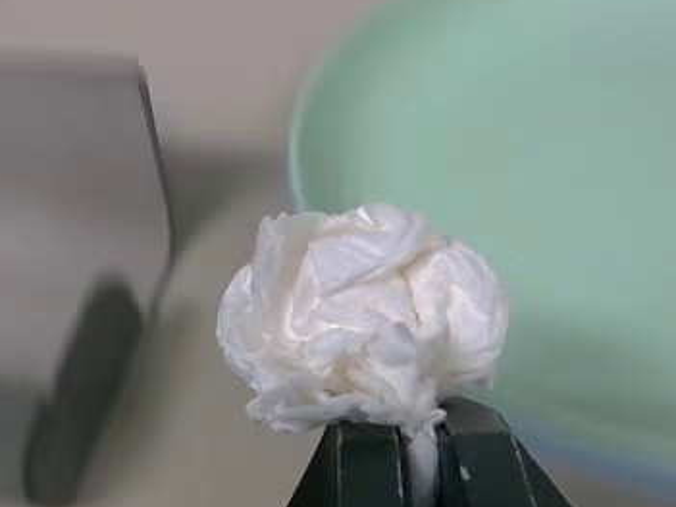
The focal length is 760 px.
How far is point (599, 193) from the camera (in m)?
0.193
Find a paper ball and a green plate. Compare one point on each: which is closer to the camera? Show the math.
Paper ball: pixel (361, 319), depth ≈ 8.4 cm
Green plate: pixel (669, 170), depth ≈ 19.5 cm
Compare the depths: 8.4 < 19.5
Closer: paper ball
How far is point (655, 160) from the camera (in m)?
0.197
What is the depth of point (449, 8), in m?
0.211
